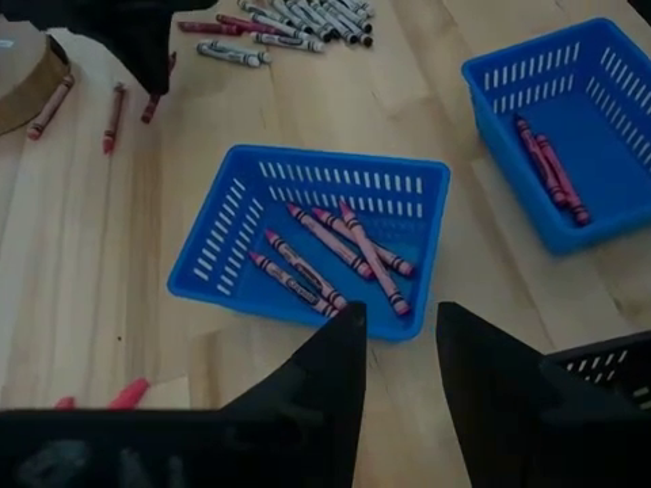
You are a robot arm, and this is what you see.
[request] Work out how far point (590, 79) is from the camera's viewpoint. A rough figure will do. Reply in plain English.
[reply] Looks like 32 cm.
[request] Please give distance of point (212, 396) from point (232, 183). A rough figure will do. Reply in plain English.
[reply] It comes to 14 cm.
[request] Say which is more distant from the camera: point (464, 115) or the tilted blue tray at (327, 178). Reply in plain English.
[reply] That's point (464, 115).
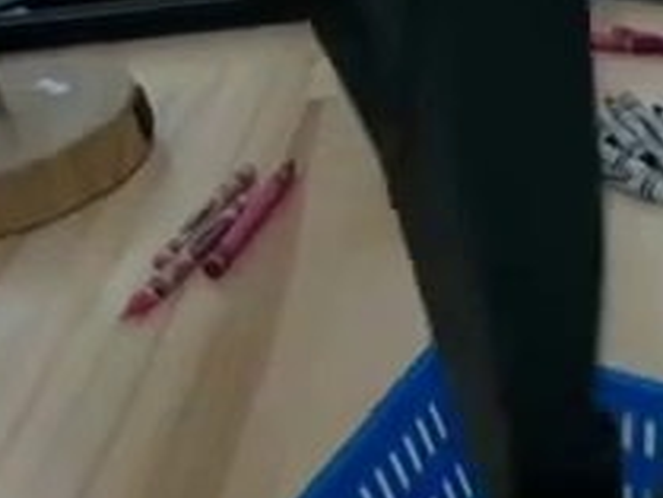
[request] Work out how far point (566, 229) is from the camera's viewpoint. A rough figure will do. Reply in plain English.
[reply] Looks like 6 cm.
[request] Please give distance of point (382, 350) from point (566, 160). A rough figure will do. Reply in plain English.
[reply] It comes to 34 cm.
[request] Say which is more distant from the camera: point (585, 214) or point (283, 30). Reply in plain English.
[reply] That's point (283, 30).
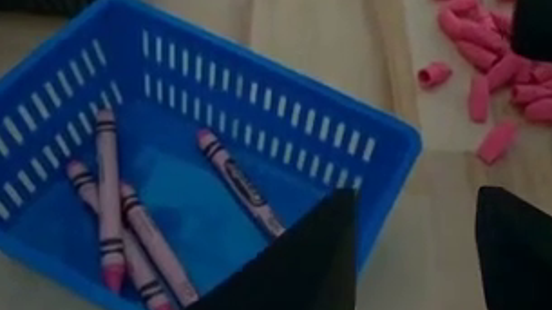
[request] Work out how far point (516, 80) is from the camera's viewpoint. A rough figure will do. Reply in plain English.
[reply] Looks like 32 cm.
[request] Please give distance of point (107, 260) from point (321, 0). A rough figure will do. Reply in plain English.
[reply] It comes to 20 cm.
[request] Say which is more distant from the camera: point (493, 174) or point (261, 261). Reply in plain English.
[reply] That's point (493, 174).
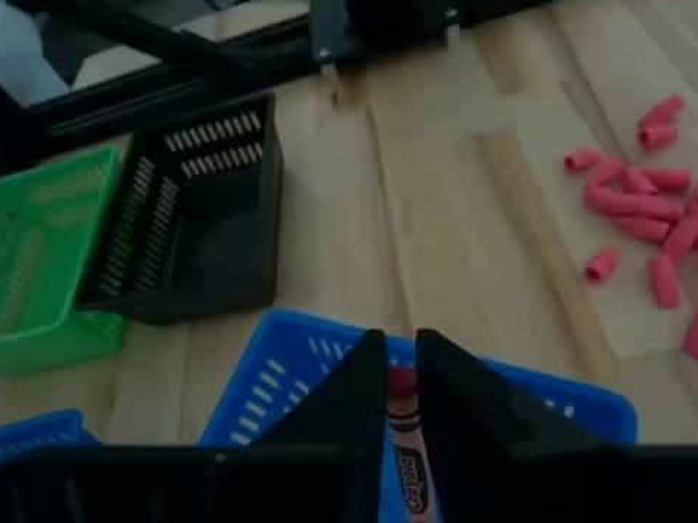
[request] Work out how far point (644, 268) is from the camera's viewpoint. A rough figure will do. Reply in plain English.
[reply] Looks like 24 cm.
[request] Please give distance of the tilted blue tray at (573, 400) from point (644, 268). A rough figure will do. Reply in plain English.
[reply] It comes to 11 cm.
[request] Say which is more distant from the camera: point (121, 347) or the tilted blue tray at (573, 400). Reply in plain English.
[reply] That's point (121, 347).
